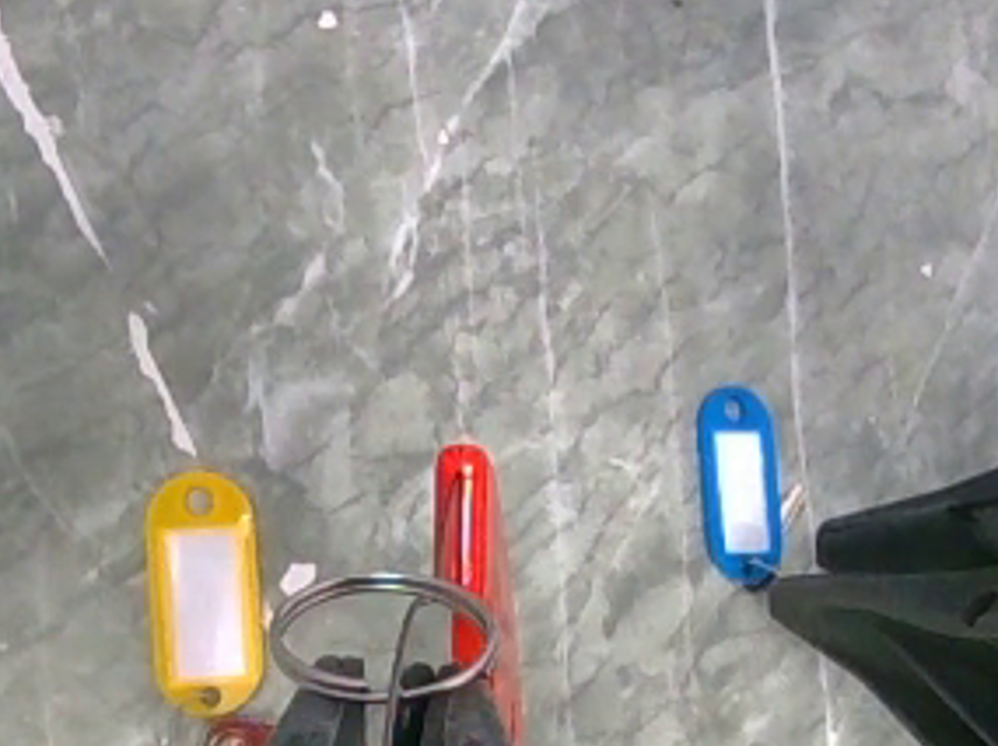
**Question:** which way does the red tag seen at 467,541 need to move to get to the yellow tag seen at 204,593? left or right?
**Answer:** left

**Question:** From where the camera sits, is the red tag seen at 467,541 closer or farther than the yellow tag seen at 204,593?
**Answer:** closer

**Question:** Would the yellow tag seen at 204,593 be too wide to fit between fingers spread 40 mm apart?
**Answer:** no

